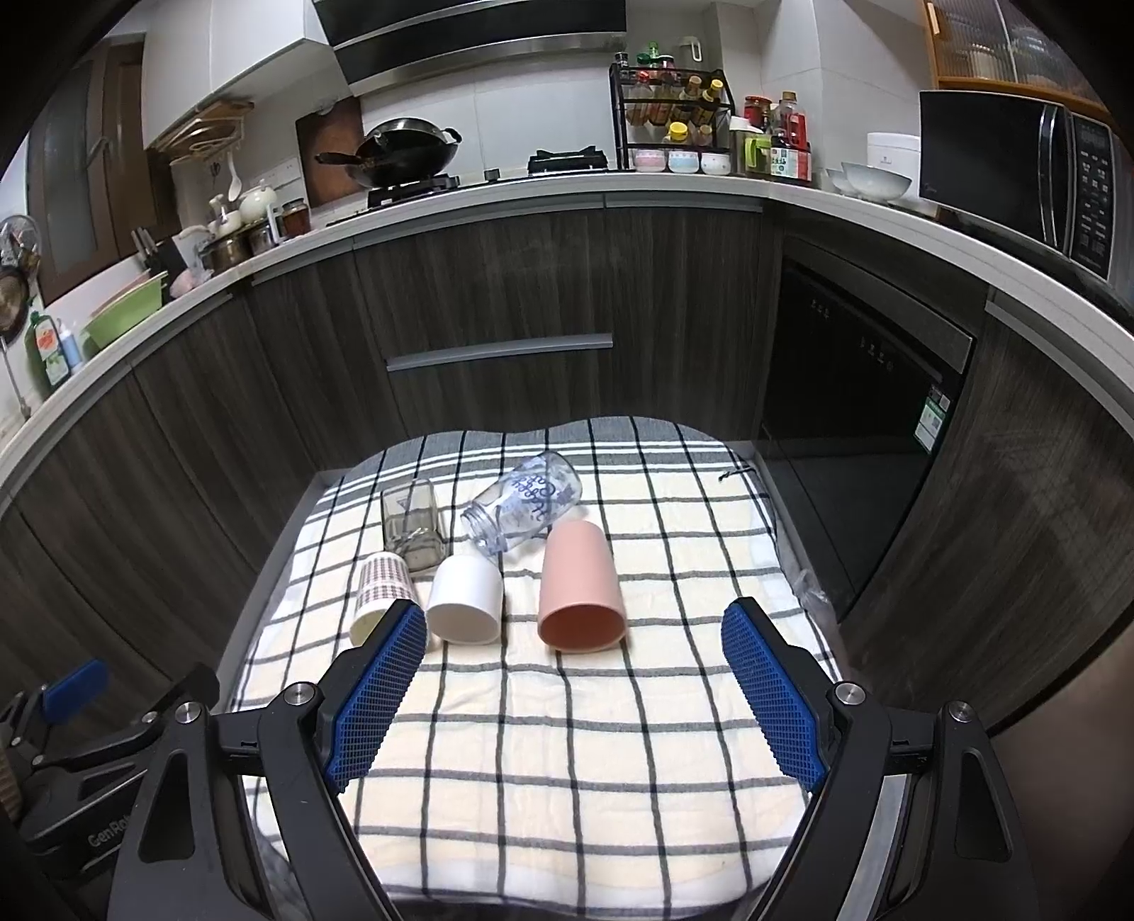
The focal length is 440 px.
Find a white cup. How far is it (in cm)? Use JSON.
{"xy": [466, 599], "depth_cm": 34.5}
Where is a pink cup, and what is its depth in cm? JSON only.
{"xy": [580, 599], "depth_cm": 32.9}
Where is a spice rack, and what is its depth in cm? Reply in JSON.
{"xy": [624, 142], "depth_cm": 101.2}
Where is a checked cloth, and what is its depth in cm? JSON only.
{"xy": [620, 781], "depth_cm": 27.5}
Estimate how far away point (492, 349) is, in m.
1.036
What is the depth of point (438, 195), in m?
0.762
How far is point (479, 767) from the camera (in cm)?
28.8
